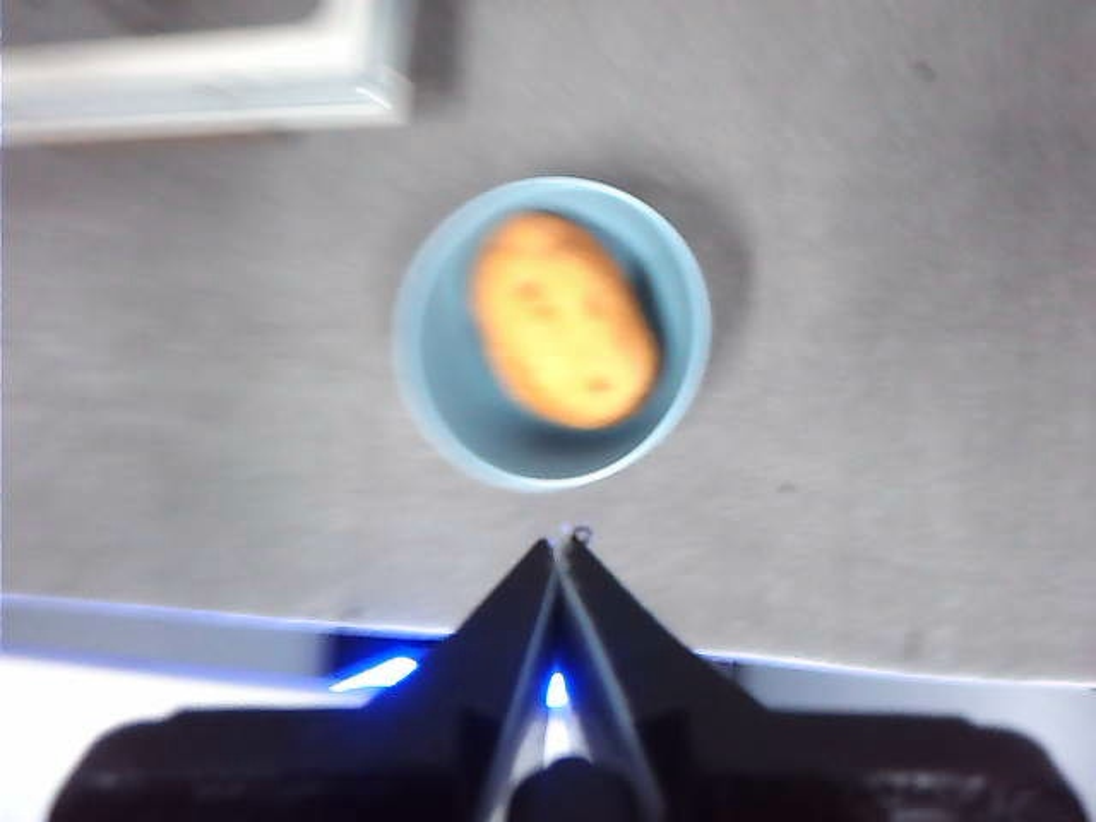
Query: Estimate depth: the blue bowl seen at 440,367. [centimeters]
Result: 32.4 centimeters
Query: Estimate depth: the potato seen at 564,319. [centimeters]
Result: 29.6 centimeters
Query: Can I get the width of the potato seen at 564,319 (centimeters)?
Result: 6.5 centimeters
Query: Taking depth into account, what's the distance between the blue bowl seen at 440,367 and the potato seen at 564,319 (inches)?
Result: 2.4 inches
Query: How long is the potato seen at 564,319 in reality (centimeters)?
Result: 9.3 centimeters
